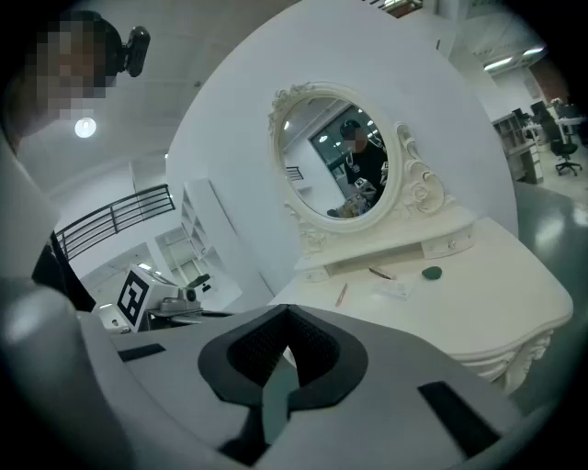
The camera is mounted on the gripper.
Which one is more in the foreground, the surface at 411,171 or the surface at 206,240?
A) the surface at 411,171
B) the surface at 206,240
A

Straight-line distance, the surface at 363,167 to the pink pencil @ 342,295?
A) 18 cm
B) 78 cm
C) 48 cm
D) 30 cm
C

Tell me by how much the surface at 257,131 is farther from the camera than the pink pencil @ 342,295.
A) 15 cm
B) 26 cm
B

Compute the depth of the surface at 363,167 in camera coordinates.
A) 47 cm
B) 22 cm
A

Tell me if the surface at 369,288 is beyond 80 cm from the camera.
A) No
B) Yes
A

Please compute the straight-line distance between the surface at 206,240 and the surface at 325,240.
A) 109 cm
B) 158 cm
A

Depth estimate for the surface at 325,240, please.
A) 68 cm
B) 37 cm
A

